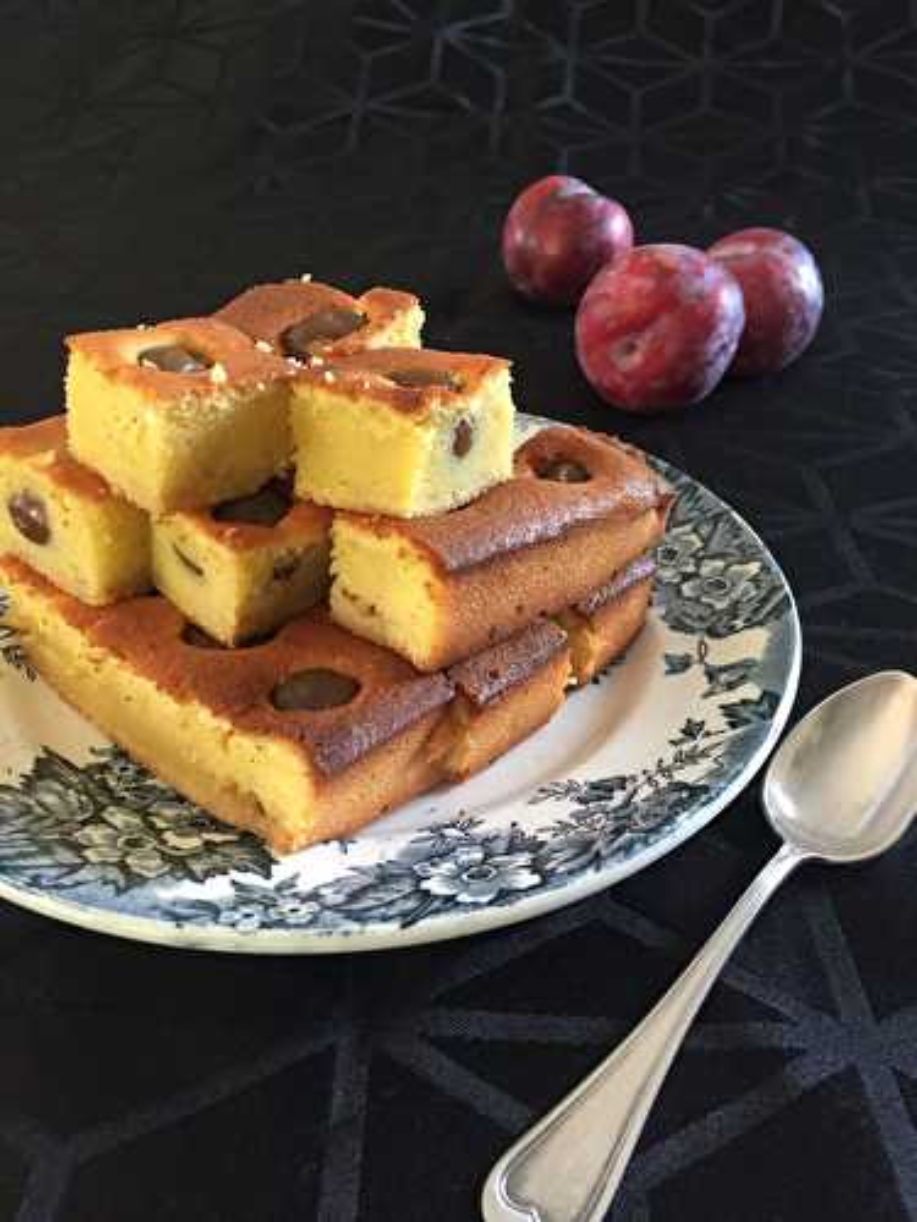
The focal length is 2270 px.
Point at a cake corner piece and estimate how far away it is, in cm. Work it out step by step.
Pixel: (177, 411)
Edge pixels: (67, 392), (287, 431)
Apparent size = sqrt((287 - 67)^2 + (431 - 392)^2) = 223 px
Physical size ≈ 5.2 cm
Depth = focal length * physical size / apparent size = 2270 * 5.2 / 223 = 52.9 cm
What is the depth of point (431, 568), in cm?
50.8
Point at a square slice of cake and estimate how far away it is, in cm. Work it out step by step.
Pixel: (500, 551)
Edge pixels: (336, 619), (661, 480)
Apparent size = sqrt((661 - 336)^2 + (619 - 480)^2) = 353 px
Physical size ≈ 8.2 cm
Depth = focal length * physical size / apparent size = 2270 * 8.2 / 353 = 52.7 cm
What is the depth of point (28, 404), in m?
0.695
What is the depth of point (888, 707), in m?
0.542
